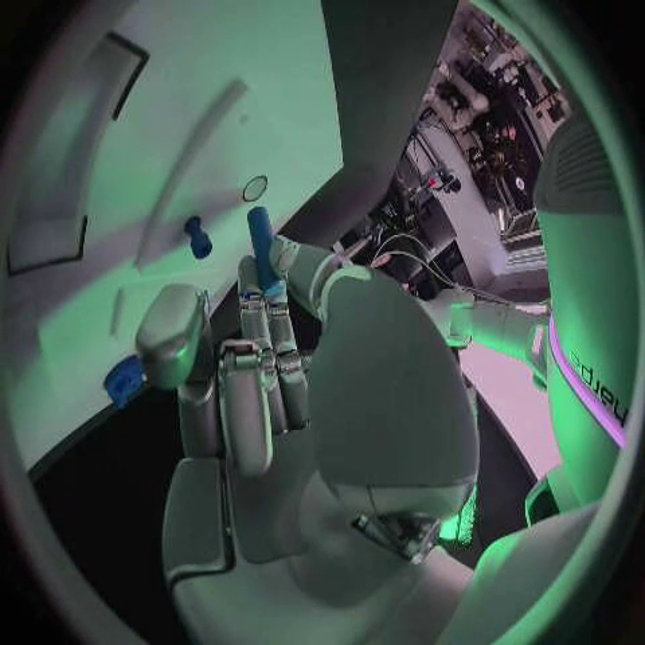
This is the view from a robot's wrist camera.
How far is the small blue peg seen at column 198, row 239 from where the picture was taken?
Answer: 9.4 cm
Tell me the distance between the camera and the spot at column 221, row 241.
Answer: 13.8 cm
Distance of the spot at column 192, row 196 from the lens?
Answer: 8.0 cm
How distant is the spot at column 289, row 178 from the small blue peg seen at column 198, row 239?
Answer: 9.1 cm
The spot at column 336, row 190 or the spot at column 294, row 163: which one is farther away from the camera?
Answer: the spot at column 336, row 190
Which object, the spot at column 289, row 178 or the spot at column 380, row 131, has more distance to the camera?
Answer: the spot at column 380, row 131
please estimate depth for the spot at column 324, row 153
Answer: 14.4 cm
